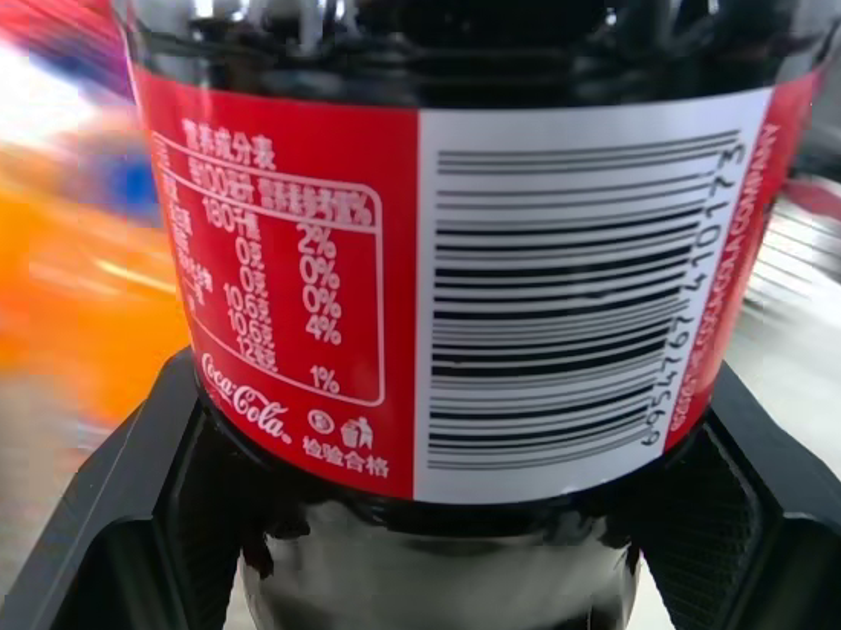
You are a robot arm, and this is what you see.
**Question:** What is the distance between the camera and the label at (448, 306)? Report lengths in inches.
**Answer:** 2

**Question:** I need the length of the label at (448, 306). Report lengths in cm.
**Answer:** 5

